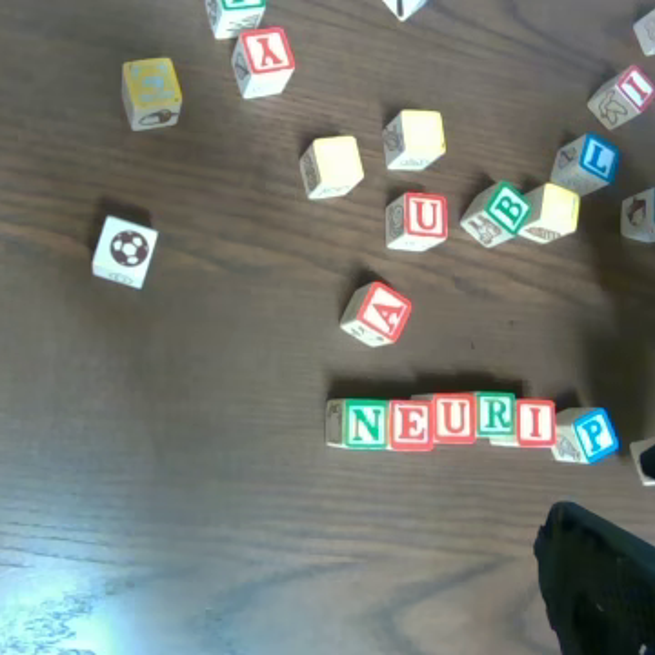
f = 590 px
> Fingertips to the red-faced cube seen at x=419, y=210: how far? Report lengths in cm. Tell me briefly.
33.1 cm, roughly.
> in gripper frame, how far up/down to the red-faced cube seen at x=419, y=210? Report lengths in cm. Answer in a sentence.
The gripper should go 2.8 cm down.
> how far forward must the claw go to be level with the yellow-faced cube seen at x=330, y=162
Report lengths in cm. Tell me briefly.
Around 31.3 cm to go.
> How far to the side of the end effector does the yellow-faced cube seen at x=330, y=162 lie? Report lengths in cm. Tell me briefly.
4.7 cm to the right or so.
